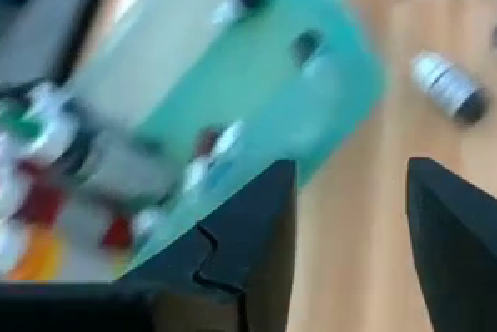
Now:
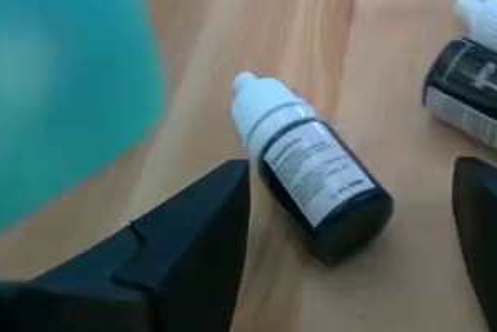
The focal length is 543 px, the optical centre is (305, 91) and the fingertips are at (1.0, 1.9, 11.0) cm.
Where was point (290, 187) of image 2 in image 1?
[440, 104]
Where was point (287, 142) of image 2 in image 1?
[439, 84]
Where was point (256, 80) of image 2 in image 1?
[422, 59]
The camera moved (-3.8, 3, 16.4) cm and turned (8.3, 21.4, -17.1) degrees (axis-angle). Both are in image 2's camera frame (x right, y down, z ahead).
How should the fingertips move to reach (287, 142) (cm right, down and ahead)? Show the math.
Match in image 1: (439, 84)
Lens distortion: small
Without the rotation = (439, 84) rotated by (-8.3, -21.4, 17.1) degrees = (220, 171)
Shift in x = 220 - 287 = -67 px
Pixels from centre = 220 - 305 = -85 px
Depth = (focal length · move right - pixels from centre · move ahead) / shift = (543 · (-3.8) - (-85) · 16.4) / (-67) = (-2063.4 - (-1394)) / (-67) = -669.4 / (-67) = 10.0 cm
Right of the camera = (x - centre x) · depth / focal length = (287 - 305) · 10.0 / 543 = -0.3 cm
Down from the camera = (y - centre y) · depth / focal length = (142 - 91) · 10.0 / 543 = 0.9 cm
Offset = (right, down, depth) - fingertips = (-0.3, 0.9, 10.0) - (1.0, 1.9, 11.0) = (-1.3, -1.0, -1.0) cm
Would the fingertips close on that exact spot? maybe
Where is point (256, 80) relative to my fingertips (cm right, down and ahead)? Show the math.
Match in image 1: (422, 59)
Lens distortion: small
Without the rotation = (422, 59) rotated by (-8.3, -21.4, 17.1) degrees = (212, 143)
Shift in y = 143 - 80 = 63 px
Pixels from centre = 143 - 91 = 52 px
Depth = (focal length · move down - pixels from centre · move ahead) / shift = (543 · 3 - 52 · 16.4) / 63 = (1629 - 852.8) / 63 = 776.2 / 63 = 12.3 cm
Right of the camera = (x - centre x) · depth / focal length = (256 - 305) · 12.3 / 543 = -1.1 cm
Down from the camera = (y - centre y) · depth / focal length = (80 - 91) · 12.3 / 543 = -0.2 cm
Offset = (right, down, depth) - fingertips = (-1.1, -0.2, 12.3) - (1.0, 1.9, 11.0) = (-2.1, -2.1, 1.3) cm
Would the fingertips close on that exact spot? no
